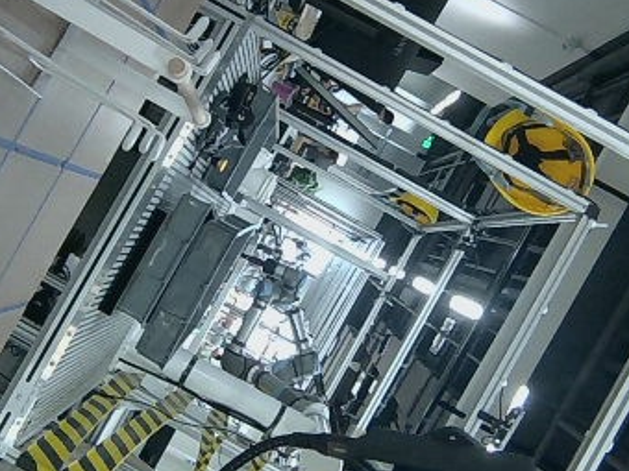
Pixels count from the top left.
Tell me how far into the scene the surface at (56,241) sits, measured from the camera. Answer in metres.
1.34 m
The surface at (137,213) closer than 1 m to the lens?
No
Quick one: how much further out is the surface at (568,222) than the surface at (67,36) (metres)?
1.21 m
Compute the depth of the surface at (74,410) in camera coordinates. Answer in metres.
2.54 m
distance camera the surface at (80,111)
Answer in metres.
1.09 m
